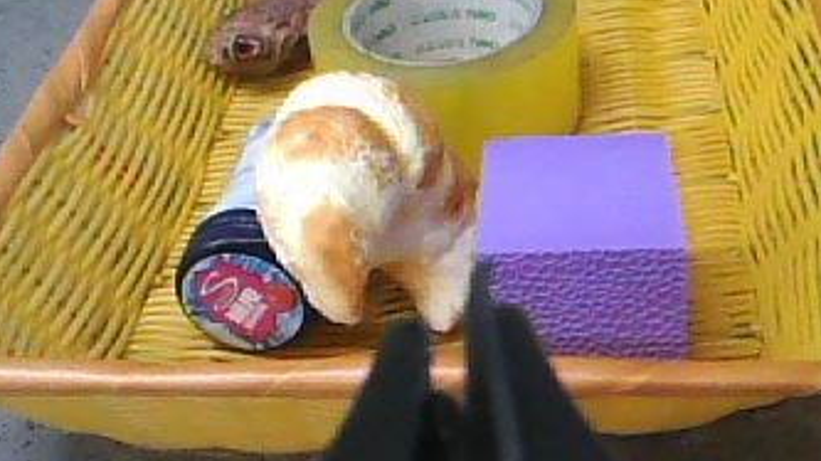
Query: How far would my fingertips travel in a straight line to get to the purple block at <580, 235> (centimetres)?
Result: 23.4 centimetres.
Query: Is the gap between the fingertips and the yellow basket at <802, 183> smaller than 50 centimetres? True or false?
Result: True.
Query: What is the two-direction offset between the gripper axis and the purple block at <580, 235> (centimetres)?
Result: Right by 3.7 centimetres / down by 9.3 centimetres.
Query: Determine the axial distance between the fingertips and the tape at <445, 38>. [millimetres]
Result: 401 millimetres.
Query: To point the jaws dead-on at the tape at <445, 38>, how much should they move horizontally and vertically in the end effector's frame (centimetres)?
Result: Left by 0.2 centimetres / down by 9.8 centimetres.
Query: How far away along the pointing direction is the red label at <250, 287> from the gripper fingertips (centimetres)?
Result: 23.7 centimetres.
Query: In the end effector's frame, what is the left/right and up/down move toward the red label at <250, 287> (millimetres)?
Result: Left by 63 millimetres / down by 125 millimetres.
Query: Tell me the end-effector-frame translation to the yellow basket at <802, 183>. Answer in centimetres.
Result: Right by 11.9 centimetres / down by 10.8 centimetres / forward by 27.8 centimetres.
